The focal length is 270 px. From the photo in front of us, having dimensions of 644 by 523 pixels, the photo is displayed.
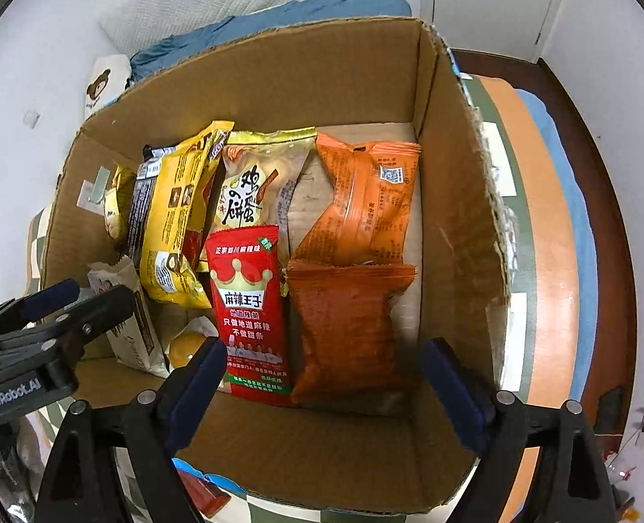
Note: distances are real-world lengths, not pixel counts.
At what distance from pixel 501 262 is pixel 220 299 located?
19.3 cm

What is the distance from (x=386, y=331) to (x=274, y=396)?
0.351ft

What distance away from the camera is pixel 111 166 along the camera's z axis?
0.248 metres

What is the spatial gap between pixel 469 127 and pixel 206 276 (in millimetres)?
226

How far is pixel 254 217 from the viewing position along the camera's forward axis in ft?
0.636

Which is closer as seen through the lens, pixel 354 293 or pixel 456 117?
pixel 456 117

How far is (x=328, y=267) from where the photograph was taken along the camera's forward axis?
0.632 feet

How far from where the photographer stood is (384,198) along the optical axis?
186mm

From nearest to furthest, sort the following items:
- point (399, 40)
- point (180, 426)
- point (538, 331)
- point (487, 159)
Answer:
point (180, 426) → point (487, 159) → point (399, 40) → point (538, 331)

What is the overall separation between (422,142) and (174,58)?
1381mm

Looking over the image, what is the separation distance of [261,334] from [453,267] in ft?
0.464

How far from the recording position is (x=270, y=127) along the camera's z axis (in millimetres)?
241

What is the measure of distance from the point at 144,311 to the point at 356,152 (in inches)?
9.43

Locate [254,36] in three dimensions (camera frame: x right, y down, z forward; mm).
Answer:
(-48, -156, 138)

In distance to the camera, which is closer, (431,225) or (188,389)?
(188,389)

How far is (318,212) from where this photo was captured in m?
0.230

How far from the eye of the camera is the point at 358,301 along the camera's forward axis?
7.08 inches

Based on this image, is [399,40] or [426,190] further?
[426,190]

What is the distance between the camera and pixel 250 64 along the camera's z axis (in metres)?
0.162

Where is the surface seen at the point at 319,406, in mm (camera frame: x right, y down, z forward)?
(-2, 117, 199)

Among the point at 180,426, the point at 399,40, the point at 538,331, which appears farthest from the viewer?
the point at 538,331

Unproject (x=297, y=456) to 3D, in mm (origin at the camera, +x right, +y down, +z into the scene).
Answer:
(-16, 117, 134)

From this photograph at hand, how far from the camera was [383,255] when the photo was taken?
0.188 m
